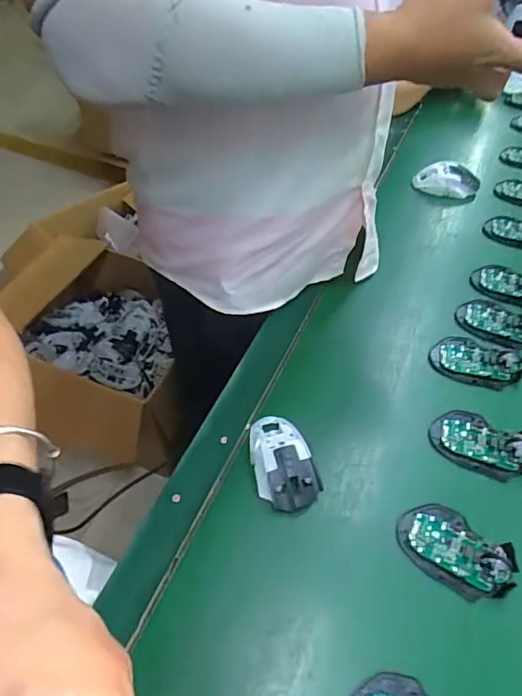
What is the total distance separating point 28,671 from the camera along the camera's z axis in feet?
0.614

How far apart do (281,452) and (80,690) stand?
0.355m

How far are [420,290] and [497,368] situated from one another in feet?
0.568

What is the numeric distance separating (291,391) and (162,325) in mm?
696

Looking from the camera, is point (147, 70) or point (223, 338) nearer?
point (147, 70)

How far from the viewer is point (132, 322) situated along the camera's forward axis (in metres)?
1.285

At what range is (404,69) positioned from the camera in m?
0.435

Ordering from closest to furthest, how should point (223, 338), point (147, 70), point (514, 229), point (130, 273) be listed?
point (147, 70), point (223, 338), point (514, 229), point (130, 273)

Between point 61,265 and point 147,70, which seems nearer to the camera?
point 147,70

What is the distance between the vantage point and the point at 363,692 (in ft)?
1.408

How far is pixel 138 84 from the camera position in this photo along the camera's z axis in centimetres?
38.5

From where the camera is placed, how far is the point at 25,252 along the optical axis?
160.8cm

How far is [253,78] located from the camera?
0.509 m

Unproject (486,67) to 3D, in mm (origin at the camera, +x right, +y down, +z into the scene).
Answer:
(204, -253, 445)

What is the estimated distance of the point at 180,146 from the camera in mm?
532

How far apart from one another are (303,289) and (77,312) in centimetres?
82.6

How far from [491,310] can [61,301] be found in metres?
1.255

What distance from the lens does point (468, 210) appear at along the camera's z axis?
0.885 meters

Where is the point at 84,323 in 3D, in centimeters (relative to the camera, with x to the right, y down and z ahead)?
(-47.5, -6.7, 131.8)

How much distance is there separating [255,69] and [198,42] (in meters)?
0.063

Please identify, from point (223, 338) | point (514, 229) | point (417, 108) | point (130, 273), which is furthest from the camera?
point (130, 273)

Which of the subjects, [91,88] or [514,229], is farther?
[514,229]

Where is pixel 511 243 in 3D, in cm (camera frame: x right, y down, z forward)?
(41.9, -17.5, 82.2)
